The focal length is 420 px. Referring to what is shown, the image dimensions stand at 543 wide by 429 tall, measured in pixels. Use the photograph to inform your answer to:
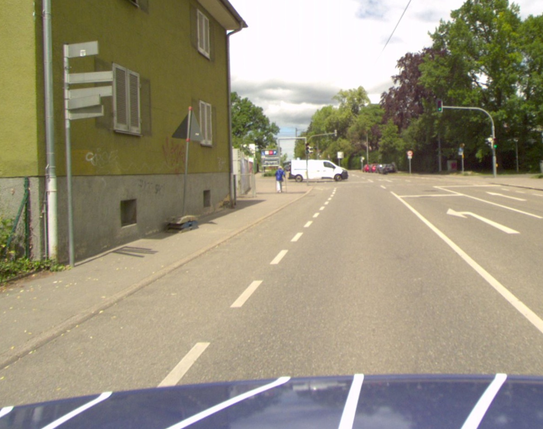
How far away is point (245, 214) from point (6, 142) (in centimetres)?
892

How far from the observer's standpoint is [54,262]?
741cm

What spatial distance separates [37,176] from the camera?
6.97m

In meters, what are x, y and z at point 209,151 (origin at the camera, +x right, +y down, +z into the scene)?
(-1.78, -2.00, 13.66)

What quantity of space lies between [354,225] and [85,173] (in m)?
6.29

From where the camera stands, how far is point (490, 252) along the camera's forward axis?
700cm

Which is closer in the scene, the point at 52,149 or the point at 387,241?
the point at 52,149

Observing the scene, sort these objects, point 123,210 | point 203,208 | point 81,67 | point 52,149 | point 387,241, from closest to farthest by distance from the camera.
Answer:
1. point 52,149
2. point 81,67
3. point 387,241
4. point 123,210
5. point 203,208

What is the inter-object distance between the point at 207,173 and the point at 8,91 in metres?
7.01

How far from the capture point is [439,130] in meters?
41.8

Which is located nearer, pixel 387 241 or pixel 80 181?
pixel 80 181

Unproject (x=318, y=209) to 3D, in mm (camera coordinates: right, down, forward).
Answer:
(1880, -196, 15673)

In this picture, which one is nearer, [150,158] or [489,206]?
[150,158]

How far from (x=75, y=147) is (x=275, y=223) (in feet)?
20.3

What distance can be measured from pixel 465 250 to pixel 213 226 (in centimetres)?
709

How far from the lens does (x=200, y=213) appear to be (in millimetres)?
12981

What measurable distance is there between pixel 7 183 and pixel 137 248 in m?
2.96

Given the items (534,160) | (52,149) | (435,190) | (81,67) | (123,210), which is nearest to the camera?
(52,149)

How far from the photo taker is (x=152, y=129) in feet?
33.5

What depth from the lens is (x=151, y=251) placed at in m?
9.20

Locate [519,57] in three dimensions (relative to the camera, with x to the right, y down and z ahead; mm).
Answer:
(22501, -14058, 33191)

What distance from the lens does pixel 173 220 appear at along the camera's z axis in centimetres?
1136

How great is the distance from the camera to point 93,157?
823cm
